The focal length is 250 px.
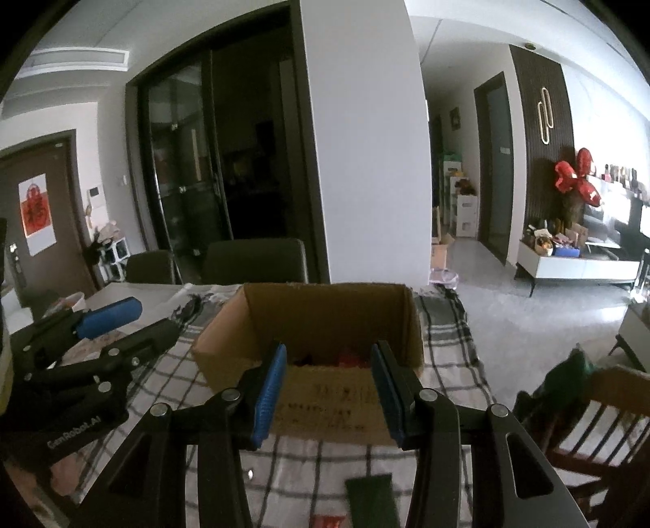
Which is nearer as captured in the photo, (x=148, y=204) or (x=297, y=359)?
(x=297, y=359)

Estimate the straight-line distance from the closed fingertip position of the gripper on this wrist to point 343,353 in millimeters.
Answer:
238

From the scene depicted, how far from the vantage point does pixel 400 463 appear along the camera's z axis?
0.224 metres

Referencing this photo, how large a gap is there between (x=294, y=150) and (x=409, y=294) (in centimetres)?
132.4

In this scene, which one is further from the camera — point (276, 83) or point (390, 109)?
point (276, 83)

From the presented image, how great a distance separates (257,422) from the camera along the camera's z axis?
0.069 meters

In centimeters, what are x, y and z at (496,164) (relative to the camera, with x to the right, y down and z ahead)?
(197.9, -136.2, 225.3)

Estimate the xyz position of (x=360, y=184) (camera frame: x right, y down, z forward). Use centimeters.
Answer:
(16.4, -49.2, 122.1)

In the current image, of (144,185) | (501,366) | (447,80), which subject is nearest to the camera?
(501,366)

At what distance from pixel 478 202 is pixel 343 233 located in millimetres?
2497

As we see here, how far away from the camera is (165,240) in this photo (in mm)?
1721

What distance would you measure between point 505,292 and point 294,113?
2.084m

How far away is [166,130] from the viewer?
1324 mm

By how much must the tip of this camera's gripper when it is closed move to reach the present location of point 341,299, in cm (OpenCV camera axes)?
(1.5, -1.1, 19.3)

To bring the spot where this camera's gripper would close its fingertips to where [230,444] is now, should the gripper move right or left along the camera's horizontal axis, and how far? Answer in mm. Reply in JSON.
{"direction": "left", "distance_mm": 28}

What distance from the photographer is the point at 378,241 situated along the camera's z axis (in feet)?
4.418

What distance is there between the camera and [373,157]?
1.148 metres

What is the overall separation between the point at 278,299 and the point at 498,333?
1592mm

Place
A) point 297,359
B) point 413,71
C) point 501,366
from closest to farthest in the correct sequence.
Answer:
1. point 297,359
2. point 413,71
3. point 501,366

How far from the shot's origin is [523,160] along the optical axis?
154.1 cm

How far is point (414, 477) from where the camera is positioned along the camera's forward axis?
0.203 m

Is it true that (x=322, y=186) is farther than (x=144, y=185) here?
No

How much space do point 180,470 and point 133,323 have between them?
0.725 meters

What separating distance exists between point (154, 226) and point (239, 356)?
77.08 inches

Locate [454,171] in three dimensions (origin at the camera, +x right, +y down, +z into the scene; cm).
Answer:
(190.8, -164.1, 321.0)

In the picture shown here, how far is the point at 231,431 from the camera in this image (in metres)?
0.062

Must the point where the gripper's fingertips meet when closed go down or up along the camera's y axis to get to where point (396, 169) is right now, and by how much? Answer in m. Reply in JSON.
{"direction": "up", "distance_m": 0.595}
